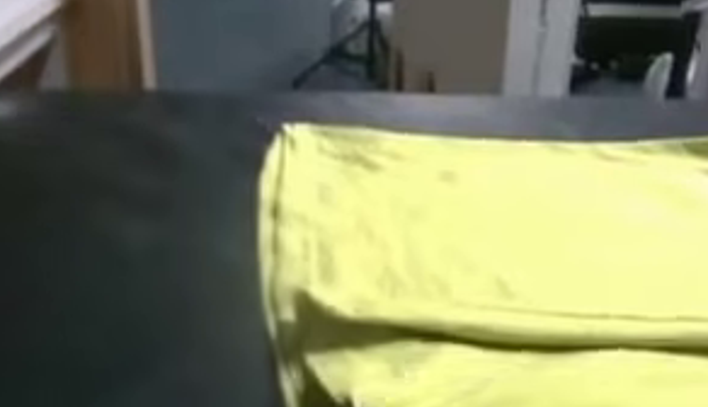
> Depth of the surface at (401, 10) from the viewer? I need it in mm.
1821 millimetres
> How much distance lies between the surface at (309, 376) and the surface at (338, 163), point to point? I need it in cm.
21.2 centimetres
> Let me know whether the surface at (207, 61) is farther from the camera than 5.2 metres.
No
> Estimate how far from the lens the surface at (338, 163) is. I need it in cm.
47.1 centimetres
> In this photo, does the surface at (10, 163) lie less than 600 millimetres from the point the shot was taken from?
Yes
